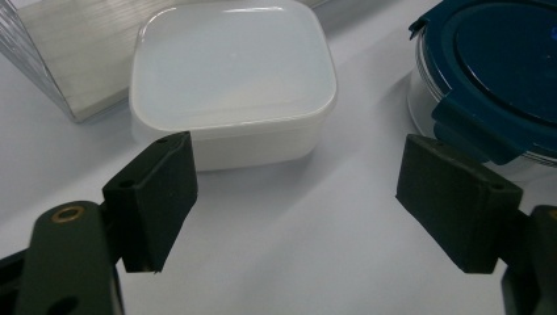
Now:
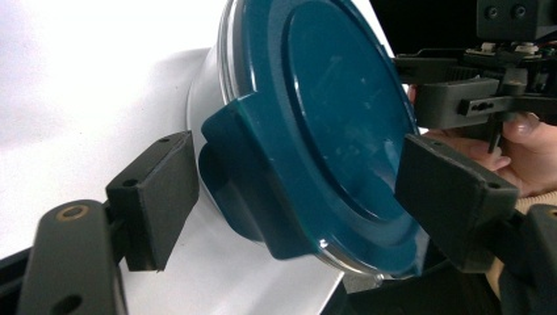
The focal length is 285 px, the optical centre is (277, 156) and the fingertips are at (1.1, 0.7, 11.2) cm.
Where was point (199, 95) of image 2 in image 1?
[415, 103]
